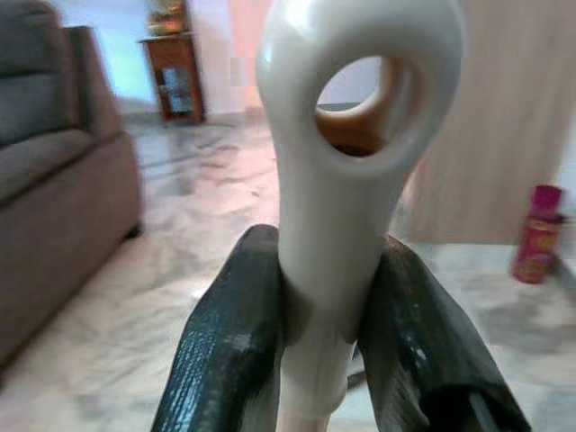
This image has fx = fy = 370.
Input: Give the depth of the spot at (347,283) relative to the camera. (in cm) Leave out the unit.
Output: 7.0
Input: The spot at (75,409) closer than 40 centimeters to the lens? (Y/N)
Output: N
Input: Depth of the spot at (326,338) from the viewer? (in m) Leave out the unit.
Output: 0.081
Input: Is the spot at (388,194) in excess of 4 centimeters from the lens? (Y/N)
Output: Y
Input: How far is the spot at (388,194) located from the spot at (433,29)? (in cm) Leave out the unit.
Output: 3.6
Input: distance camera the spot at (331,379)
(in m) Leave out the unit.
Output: 0.100
